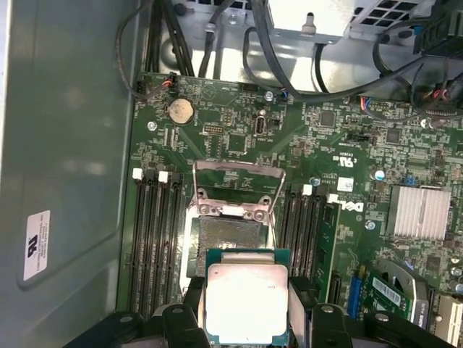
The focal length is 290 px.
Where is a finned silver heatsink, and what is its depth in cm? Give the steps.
Location: (418, 212)
Endpoints: (390, 209), (447, 216)
Apparent span = sqrt((447 - 390)^2 + (216 - 209)^2) = 57 px
Physical span ≈ 4.7 cm
Distance from the camera = focal length * physical span / apparent span = 290 * 4.7 / 57 = 23.9 cm
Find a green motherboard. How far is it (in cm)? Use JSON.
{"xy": [330, 148], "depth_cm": 24.6}
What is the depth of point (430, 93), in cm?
24.3
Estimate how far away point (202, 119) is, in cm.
24.4
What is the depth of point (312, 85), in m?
0.255
